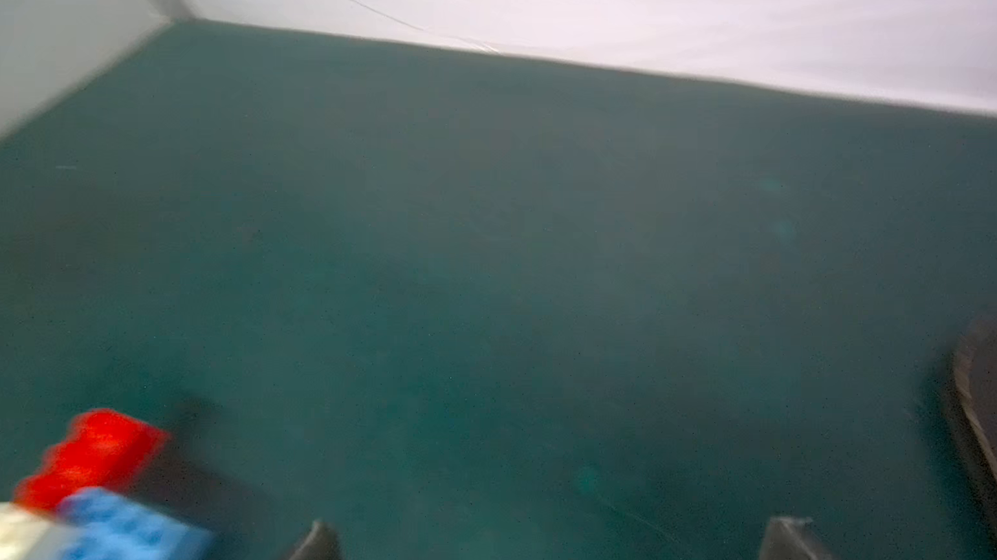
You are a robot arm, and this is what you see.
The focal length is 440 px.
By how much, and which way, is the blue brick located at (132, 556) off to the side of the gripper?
194 millimetres to the left
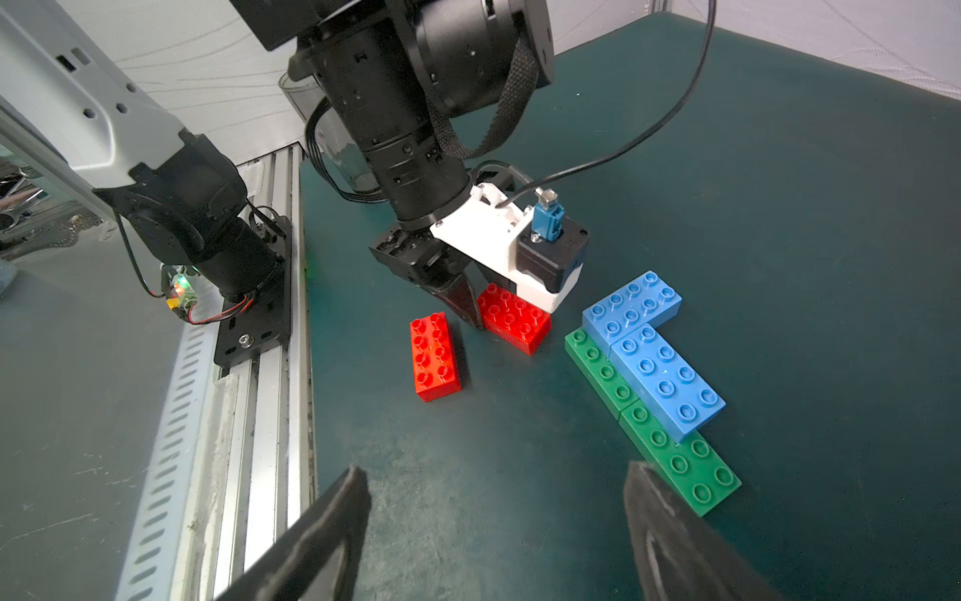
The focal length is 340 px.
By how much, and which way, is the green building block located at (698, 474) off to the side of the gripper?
130 millimetres to the right
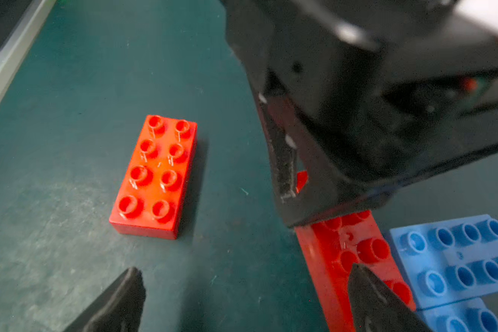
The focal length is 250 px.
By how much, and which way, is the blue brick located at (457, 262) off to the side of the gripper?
112 millimetres to the right
